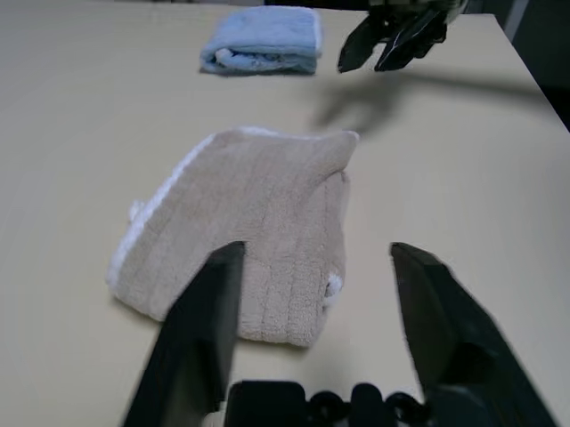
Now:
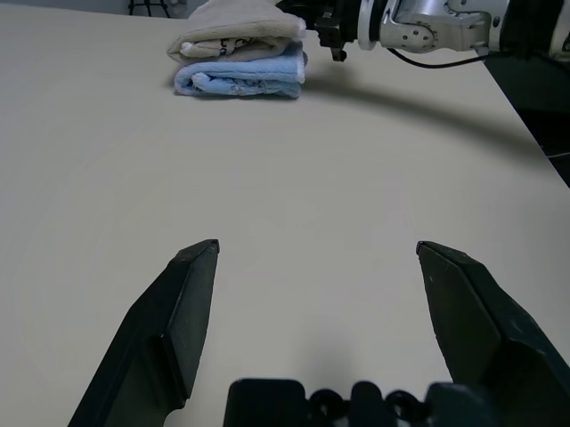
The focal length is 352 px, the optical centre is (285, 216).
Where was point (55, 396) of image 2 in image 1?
[104, 321]
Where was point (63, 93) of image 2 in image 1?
[97, 72]
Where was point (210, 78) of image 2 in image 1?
[233, 54]
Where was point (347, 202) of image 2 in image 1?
[358, 168]
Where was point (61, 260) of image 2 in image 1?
[103, 217]
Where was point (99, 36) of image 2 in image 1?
[127, 16]
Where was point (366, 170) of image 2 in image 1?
[379, 139]
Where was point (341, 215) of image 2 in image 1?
[352, 180]
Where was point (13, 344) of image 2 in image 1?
[69, 282]
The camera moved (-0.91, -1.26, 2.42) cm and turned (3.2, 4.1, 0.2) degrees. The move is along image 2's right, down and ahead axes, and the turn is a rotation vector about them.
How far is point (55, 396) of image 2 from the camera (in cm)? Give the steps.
In image 1: (104, 321)
Lens distortion: small
Corrected for the turn = (104, 321) rotated by (-3.2, -4.1, -0.2) degrees = (67, 348)
Disparity in y = 348 - 396 = -48 px
Pixels from centre = 348 - 216 = 132 px
Depth = (focal length * move down - pixels from centre * move ahead) / disparity = (352 * (-1.26) - 132 * 2.42) / (-48) = (-443.52 - 319.44) / (-48) = -762.96 / (-48) = 15.9 cm
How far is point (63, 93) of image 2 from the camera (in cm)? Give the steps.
In image 1: (97, 72)
Lens distortion: small
Corrected for the turn = (97, 72) rotated by (-3.2, -4.1, -0.2) degrees = (67, 90)
Disparity in x = 67 - 63 = 4 px, too small to triangulate
Depth: about 41.6 cm
